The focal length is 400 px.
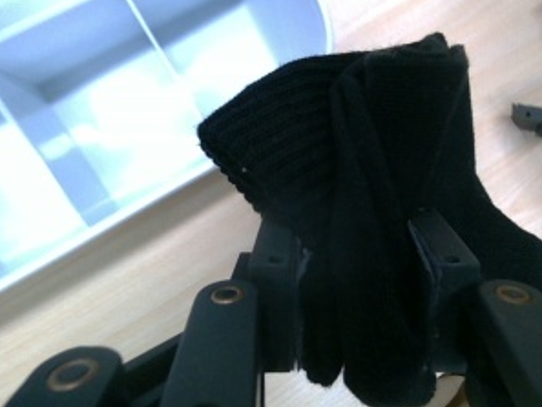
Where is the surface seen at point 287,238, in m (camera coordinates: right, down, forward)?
(0.004, 0.008, 0.087)

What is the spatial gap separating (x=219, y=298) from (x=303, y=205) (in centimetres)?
2.9

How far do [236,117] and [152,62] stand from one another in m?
0.15

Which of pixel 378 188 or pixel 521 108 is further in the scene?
pixel 521 108

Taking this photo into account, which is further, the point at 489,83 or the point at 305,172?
the point at 489,83

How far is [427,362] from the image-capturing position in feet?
0.25

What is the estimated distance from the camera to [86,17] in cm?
17.2

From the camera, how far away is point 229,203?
9.03 inches

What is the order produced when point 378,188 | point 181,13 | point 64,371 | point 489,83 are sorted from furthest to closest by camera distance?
point 489,83, point 181,13, point 378,188, point 64,371

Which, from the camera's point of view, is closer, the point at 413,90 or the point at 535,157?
the point at 413,90

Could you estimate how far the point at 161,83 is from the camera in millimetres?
218

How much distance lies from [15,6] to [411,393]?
0.788 feet

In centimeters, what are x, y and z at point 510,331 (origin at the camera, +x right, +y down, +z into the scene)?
(3.6, 1.9, 5.7)

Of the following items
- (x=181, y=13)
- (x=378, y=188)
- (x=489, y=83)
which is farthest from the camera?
(x=489, y=83)

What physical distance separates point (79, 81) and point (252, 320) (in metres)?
0.19

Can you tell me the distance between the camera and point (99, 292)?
0.23 m

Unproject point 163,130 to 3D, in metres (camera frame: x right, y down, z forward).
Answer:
(-0.057, -0.039, 0.220)

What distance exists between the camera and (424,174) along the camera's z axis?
0.293 ft

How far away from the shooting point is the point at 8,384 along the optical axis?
8.78 inches

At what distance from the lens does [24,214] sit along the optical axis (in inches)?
8.48

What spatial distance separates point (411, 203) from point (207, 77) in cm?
16.1

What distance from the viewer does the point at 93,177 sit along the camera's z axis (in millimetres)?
214

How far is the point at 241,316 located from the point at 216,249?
168 mm
